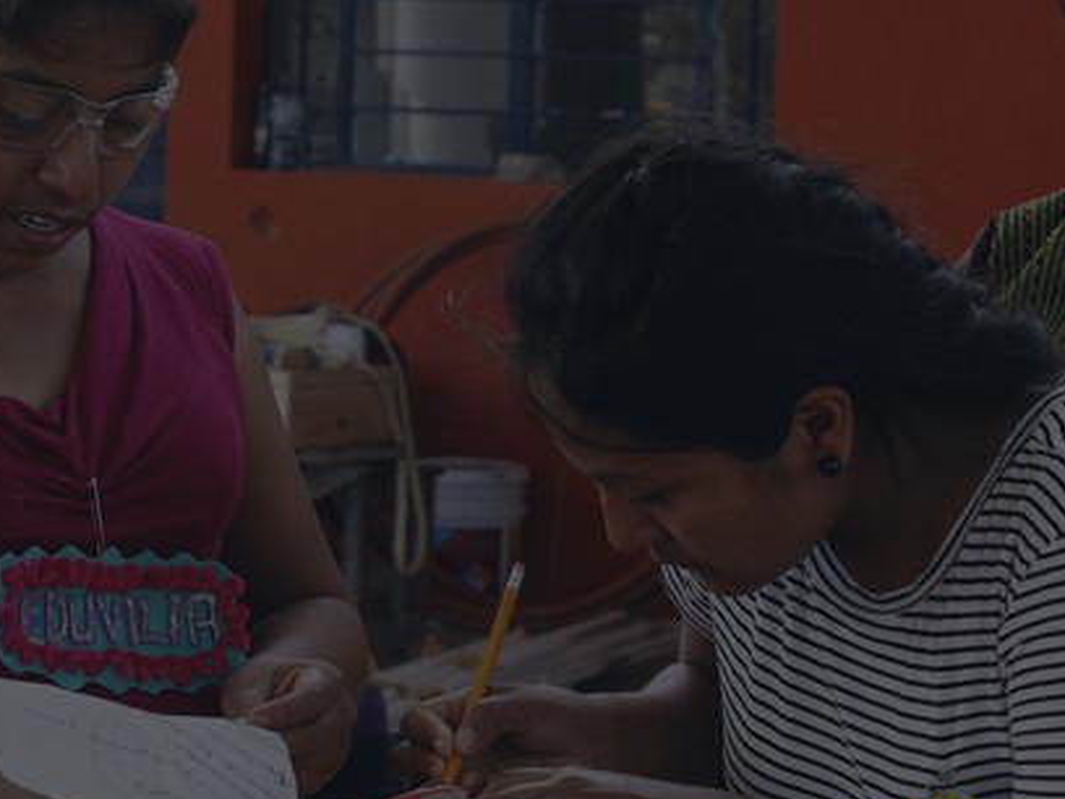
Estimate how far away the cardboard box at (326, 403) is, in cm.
750.0
